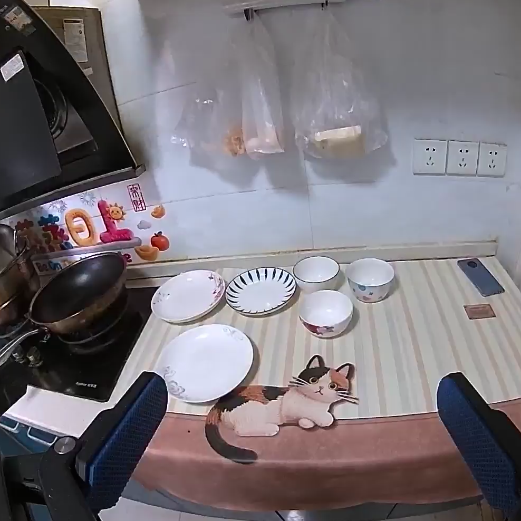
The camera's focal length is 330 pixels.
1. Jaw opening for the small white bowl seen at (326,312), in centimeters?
Just about 11.4 centimeters.
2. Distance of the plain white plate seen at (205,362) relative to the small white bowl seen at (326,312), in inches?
Around 11.0 inches.
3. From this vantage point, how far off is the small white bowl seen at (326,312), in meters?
The depth is 0.708 meters.
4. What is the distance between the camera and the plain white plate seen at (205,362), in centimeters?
That's 63.2 centimeters.
